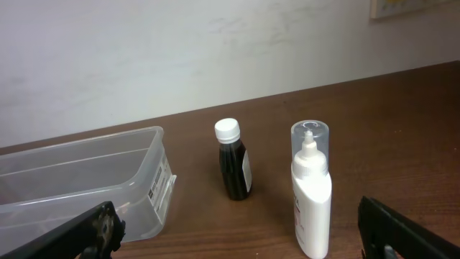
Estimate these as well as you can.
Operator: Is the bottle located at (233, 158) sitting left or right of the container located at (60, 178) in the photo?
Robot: right
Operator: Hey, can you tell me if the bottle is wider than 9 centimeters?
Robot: No.
